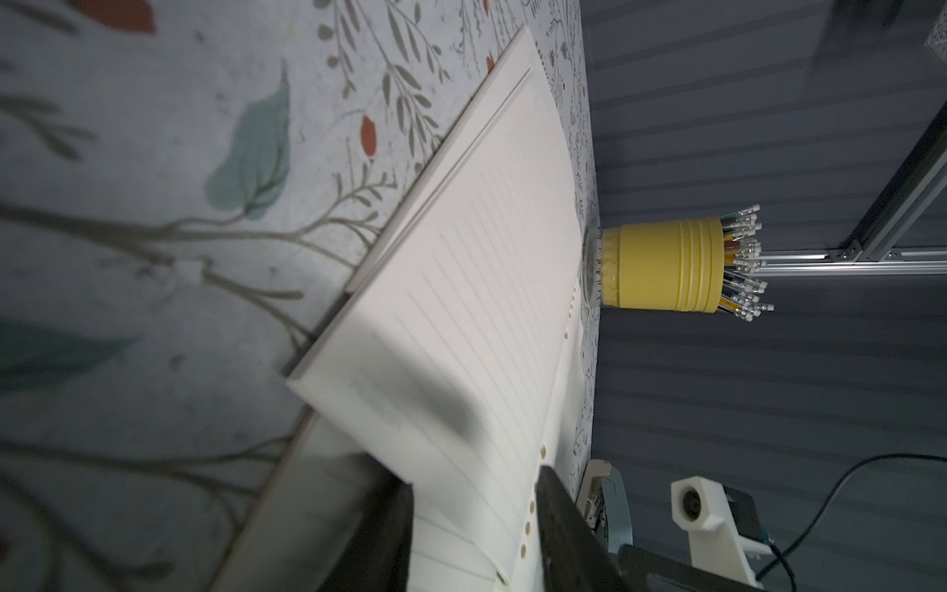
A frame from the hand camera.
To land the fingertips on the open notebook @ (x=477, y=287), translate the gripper 1 mm to the right, 36 mm up and 46 mm forward.
